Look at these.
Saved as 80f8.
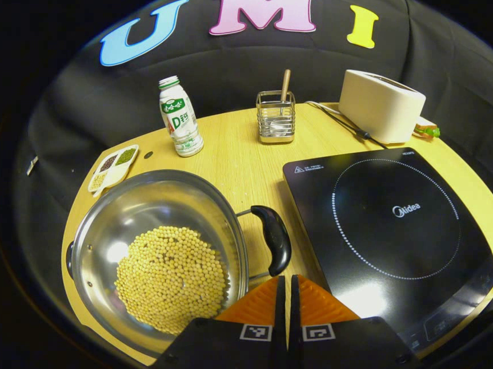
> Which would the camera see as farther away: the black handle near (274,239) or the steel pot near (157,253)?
It would be the steel pot.
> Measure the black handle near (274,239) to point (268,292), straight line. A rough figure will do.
About 0.05 meters, straight-line.
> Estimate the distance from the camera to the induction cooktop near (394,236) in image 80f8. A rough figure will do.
0.13 meters.
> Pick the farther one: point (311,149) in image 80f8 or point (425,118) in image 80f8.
Point (425,118) in image 80f8 is more distant.
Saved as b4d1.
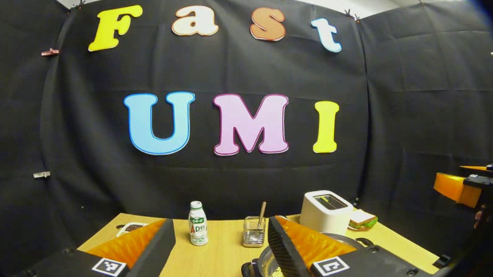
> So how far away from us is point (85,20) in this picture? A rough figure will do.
Estimated at 0.65 meters.
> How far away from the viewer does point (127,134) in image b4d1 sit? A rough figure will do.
Maybe 0.78 meters.
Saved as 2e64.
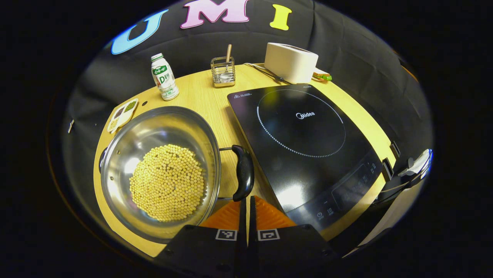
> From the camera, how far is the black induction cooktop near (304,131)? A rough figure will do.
Roughly 0.20 meters from the viewpoint.
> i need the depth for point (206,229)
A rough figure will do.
0.06 meters.
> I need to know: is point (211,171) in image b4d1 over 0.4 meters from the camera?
Yes.
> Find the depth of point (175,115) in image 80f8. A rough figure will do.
It's 0.32 meters away.
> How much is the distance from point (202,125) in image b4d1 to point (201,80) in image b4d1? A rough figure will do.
They're about 0.24 meters apart.
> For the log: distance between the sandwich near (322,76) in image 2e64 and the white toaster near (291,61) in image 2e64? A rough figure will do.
Around 0.20 meters, point to point.
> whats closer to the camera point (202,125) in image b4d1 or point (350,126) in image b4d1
Looks like point (202,125) in image b4d1.
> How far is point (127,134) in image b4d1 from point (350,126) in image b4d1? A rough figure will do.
roughly 1.17 meters
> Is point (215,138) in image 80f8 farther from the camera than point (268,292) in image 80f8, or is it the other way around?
Point (215,138) in image 80f8 is the more distant one.
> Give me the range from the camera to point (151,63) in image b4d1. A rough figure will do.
Approximately 0.79 meters.
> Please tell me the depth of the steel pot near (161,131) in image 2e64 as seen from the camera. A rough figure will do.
I'd say 0.22 meters.
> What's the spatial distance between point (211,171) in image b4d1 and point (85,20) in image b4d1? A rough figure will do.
1.26 meters or so.
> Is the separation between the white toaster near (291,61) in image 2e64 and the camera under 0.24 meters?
No.
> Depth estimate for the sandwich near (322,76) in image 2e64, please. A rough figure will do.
About 0.39 meters.
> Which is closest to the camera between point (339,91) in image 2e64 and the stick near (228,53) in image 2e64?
the stick near (228,53) in image 2e64
